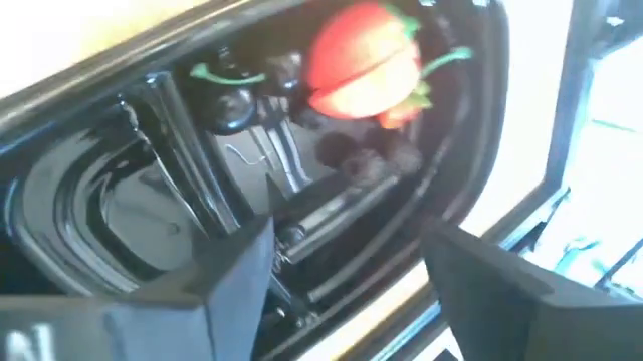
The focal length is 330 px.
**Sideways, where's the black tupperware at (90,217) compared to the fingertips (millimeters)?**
Should be 100 millimeters to the left.

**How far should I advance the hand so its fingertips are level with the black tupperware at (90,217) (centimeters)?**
I'd say 1.7 centimeters.

